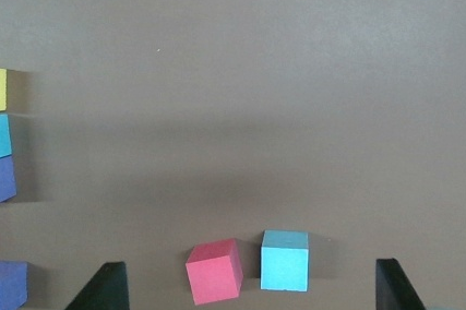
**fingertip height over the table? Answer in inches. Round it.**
17 inches

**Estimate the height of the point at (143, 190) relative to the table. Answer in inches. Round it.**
0 inches

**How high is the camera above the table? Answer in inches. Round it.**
23 inches

